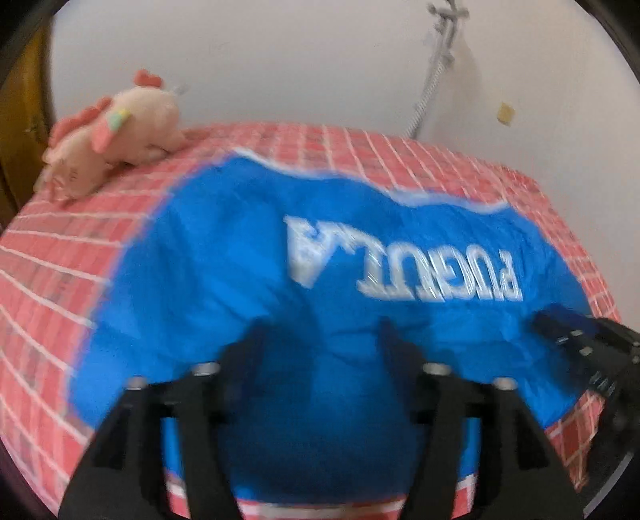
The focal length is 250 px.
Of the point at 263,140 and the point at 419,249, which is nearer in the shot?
the point at 419,249

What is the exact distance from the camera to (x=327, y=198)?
0.198 m

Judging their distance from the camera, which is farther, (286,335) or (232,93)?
(232,93)

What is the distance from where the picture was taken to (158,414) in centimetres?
5.6

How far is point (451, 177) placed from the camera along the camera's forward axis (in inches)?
16.33

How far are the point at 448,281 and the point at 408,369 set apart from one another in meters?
0.118

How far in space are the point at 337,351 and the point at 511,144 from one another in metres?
1.286

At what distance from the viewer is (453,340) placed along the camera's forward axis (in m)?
0.144

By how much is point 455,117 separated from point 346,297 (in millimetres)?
1041

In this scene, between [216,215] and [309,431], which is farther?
[216,215]

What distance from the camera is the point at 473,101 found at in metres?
0.707

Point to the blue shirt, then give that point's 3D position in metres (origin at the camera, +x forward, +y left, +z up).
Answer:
[248,248], at (0.157, 0.047, 0.009)

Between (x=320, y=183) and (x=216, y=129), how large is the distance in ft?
1.346

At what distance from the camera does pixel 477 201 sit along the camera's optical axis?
363mm

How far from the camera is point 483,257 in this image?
19.1 centimetres

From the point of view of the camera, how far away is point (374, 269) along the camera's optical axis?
17.0 cm

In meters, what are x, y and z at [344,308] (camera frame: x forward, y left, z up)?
(0.149, -0.015, -0.028)

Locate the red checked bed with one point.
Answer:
[48,280]

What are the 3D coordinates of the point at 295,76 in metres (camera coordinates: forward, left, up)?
(0.692, 0.092, 0.664)
